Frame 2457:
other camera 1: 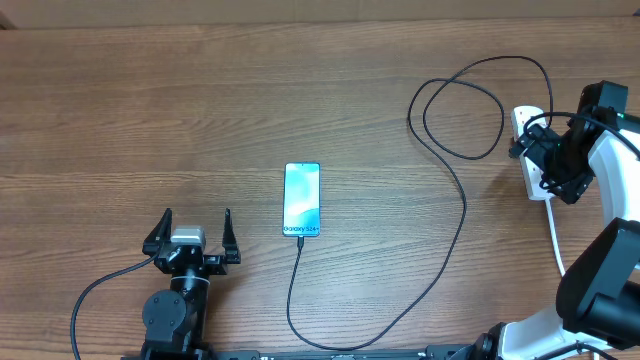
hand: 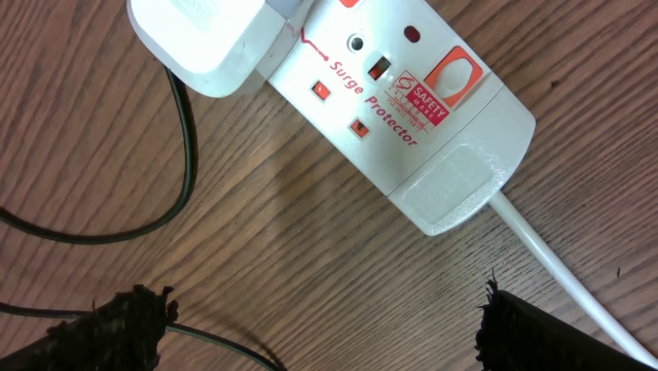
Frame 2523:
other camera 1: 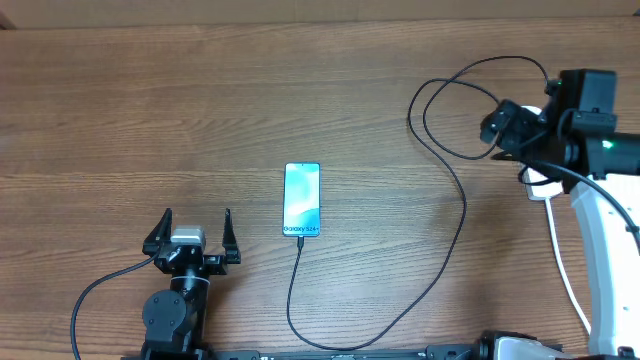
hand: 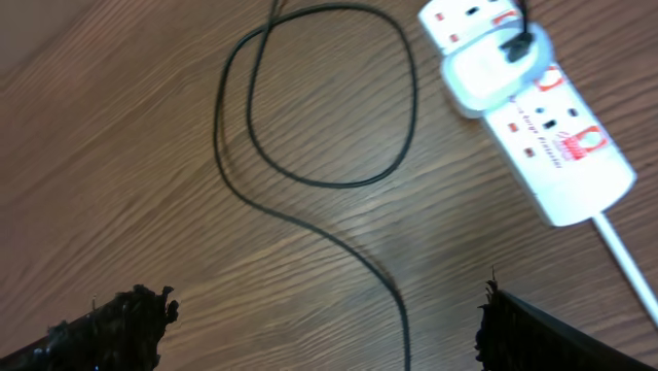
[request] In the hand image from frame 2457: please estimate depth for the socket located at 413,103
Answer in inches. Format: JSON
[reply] {"value_in": 5.2}
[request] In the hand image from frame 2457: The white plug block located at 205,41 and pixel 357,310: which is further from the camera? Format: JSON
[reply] {"value": "pixel 357,310"}
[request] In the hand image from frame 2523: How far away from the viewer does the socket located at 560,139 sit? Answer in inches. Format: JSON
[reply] {"value_in": 9.6}
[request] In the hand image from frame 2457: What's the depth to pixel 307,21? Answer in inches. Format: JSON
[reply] {"value_in": 5.1}
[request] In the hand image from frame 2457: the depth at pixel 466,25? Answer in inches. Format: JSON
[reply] {"value_in": 5.7}
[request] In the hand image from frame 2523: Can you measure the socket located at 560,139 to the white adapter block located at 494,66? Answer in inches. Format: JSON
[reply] {"value_in": 3.0}
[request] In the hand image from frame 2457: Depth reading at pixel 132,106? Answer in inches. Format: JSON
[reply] {"value_in": 7.1}
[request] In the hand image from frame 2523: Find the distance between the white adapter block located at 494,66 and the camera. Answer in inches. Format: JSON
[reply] {"value_in": 9.0}
